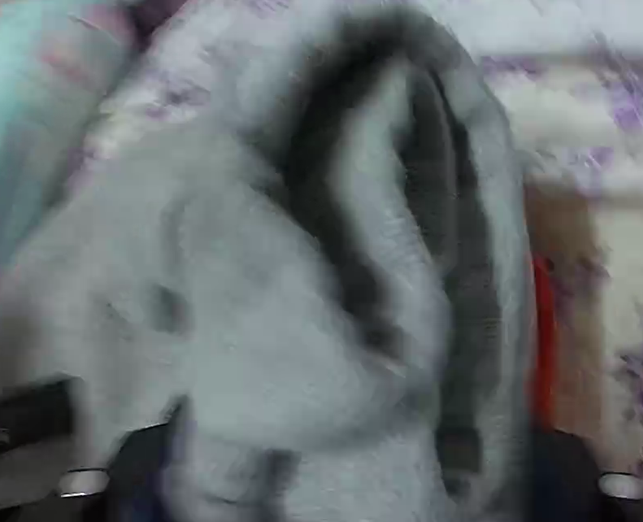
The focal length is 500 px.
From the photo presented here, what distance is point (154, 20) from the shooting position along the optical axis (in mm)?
420

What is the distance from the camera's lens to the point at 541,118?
19.9 centimetres

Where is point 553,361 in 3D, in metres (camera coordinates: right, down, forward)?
(0.079, 0.035, 0.156)

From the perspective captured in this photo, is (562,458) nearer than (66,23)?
Yes

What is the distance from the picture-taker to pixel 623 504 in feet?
0.22

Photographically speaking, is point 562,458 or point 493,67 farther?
point 493,67

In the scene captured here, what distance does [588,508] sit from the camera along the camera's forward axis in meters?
0.07

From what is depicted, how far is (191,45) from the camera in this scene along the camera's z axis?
372 millimetres

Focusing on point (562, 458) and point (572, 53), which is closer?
point (562, 458)

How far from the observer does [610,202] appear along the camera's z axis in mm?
175

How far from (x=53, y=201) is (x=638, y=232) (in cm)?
38.1

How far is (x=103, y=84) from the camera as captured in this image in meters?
0.38

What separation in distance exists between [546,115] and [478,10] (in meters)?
0.07

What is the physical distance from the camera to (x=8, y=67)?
0.32 metres

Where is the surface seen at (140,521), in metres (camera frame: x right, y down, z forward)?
(-0.032, 0.044, 0.074)

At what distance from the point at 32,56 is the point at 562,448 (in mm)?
426

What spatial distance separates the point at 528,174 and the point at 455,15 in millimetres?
96
